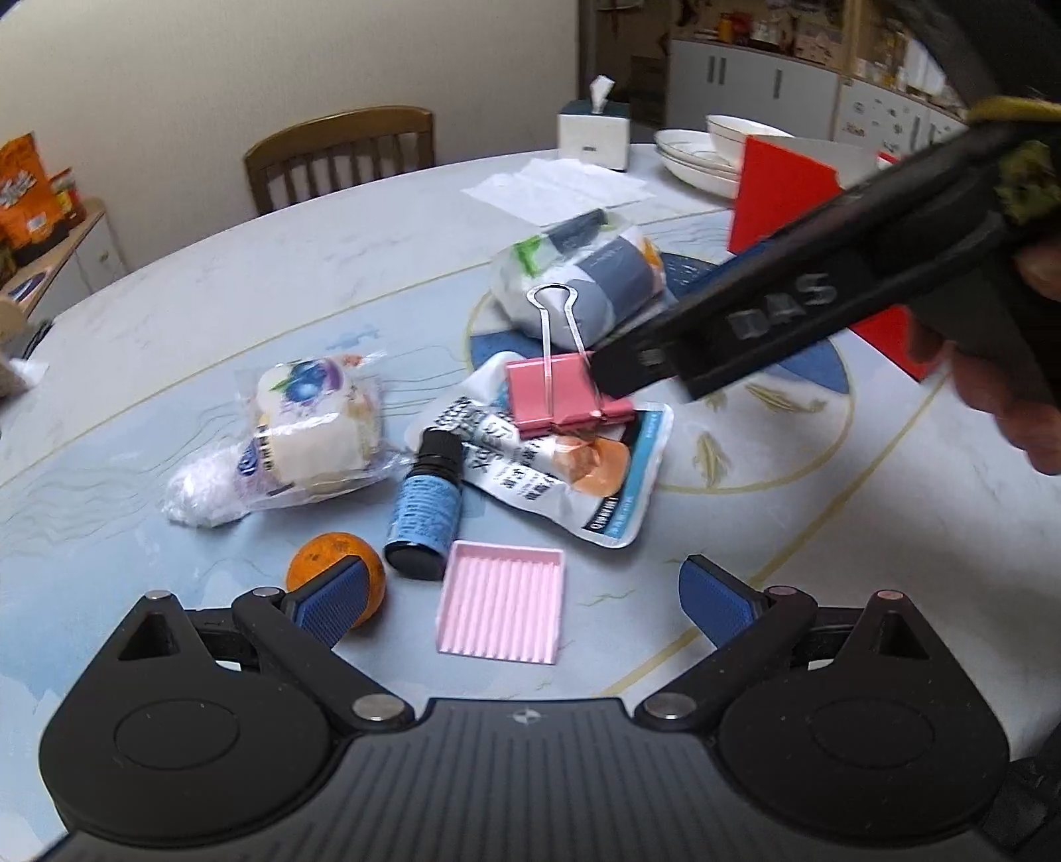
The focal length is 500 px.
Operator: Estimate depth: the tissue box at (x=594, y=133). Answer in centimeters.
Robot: about 51.0 centimeters
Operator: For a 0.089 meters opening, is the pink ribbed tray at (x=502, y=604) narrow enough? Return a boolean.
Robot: true
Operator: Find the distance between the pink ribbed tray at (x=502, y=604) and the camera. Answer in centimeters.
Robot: about 17.2 centimeters
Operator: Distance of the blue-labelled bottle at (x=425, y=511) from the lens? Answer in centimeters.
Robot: about 17.7 centimeters
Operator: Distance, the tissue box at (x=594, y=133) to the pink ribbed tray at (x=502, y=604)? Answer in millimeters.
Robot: about 553 millimeters
